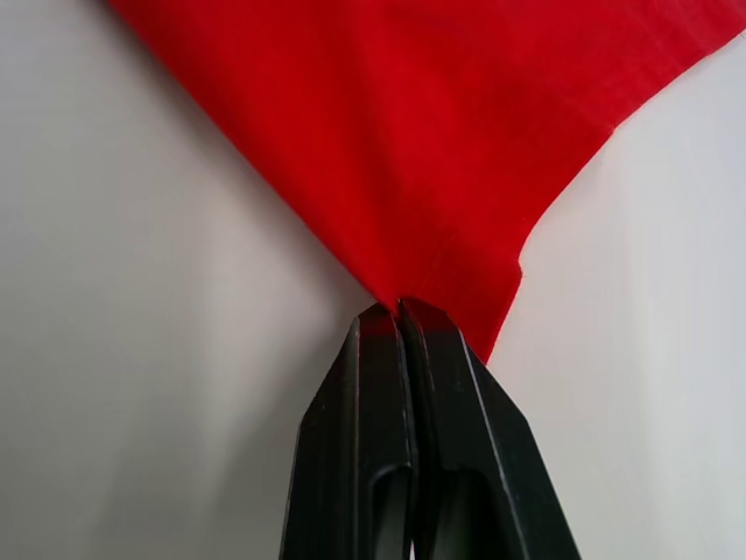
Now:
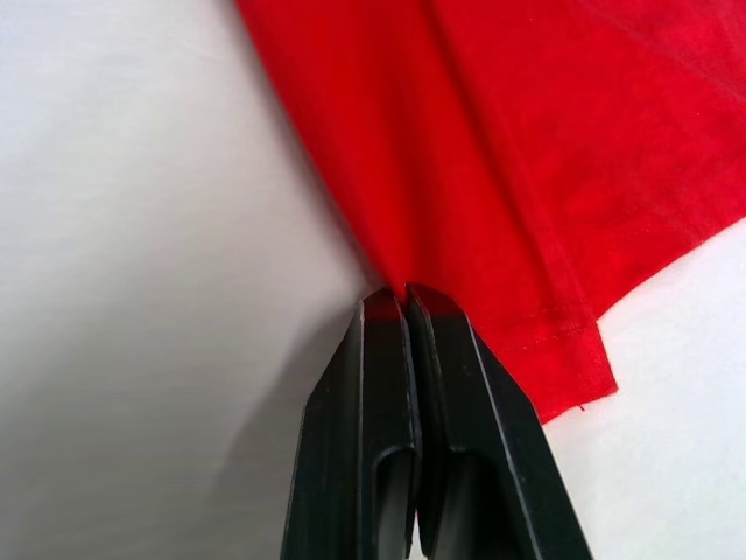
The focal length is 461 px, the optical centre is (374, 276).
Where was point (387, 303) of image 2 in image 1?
on the gripper
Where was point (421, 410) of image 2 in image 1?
on the gripper
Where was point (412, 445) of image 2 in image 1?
on the gripper
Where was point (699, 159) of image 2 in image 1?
out of view
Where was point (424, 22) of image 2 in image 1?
out of view
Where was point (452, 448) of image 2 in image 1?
on the gripper
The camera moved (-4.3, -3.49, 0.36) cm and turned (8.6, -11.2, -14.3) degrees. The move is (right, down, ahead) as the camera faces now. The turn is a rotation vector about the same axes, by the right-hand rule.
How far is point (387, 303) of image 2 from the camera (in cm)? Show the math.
Match in image 1: it moves with the camera, so can't triangulate
Depth: about 8.4 cm
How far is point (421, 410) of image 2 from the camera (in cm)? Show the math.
Match in image 1: it moves with the camera, so can't triangulate
Depth: about 6.5 cm
